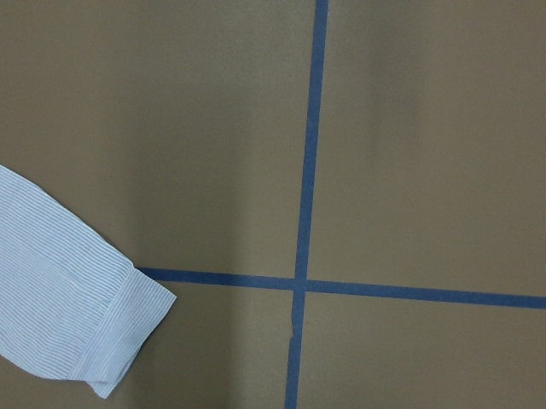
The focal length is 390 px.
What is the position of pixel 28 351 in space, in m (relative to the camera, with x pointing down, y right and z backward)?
(0.126, -0.209, -0.334)

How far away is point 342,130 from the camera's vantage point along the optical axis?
0.32 meters

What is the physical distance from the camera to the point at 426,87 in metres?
0.31

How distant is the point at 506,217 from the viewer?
31.7cm

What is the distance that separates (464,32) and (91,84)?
301 millimetres

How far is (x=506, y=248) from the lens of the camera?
31.8cm

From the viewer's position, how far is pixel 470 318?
0.32 m

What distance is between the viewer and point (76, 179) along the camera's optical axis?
0.33 meters

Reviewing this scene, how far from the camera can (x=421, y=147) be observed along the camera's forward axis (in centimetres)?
31.6

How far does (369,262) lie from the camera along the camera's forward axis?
32.2 centimetres

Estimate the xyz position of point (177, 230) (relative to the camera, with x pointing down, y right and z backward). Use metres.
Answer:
(0.023, -0.080, -0.326)

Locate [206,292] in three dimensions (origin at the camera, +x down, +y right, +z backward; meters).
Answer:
(0.075, -0.056, -0.329)

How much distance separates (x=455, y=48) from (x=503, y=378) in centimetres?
27.3

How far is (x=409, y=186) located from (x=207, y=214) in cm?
16.6

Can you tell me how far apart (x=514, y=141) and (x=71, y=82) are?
36.1 centimetres

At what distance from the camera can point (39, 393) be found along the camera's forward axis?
1.122 ft

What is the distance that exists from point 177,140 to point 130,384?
21.3cm

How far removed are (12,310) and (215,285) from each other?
17.8cm
